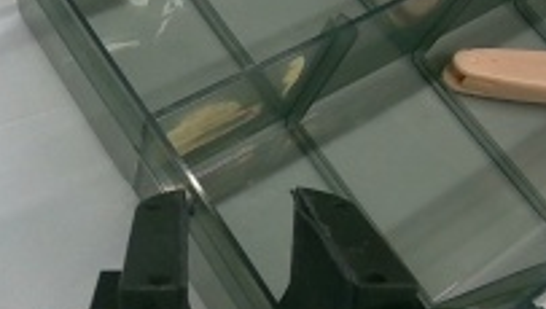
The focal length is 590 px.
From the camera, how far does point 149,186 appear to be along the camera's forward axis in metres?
0.13

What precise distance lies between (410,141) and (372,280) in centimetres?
10.3

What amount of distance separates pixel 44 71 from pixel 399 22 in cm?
9.0

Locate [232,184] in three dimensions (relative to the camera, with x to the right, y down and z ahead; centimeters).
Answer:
(-1.1, 0.8, 15.0)

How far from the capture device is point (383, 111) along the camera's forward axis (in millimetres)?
174

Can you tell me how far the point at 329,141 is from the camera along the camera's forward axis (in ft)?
0.54

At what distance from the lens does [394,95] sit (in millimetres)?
177

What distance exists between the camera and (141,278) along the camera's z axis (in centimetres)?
7.1

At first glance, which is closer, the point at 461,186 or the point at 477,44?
the point at 461,186

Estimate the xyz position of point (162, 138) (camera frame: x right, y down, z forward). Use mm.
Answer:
(-17, -2, 89)

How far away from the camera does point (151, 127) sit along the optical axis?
89 mm

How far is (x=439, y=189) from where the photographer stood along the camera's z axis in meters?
0.17

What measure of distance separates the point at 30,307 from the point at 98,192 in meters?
0.03

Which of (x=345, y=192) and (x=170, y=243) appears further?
(x=345, y=192)

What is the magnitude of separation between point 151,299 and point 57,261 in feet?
0.23

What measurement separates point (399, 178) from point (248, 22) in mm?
62

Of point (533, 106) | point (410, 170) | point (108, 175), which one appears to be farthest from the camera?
point (533, 106)

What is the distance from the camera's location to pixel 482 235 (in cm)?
16.6

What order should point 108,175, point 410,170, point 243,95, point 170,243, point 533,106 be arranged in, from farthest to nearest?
point 533,106 → point 410,170 → point 108,175 → point 243,95 → point 170,243

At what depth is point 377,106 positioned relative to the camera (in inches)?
6.85

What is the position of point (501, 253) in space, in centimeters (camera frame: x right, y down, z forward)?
(6.1, 2.7, 16.6)

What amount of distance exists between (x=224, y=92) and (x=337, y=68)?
0.162 ft

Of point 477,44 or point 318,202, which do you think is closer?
point 318,202
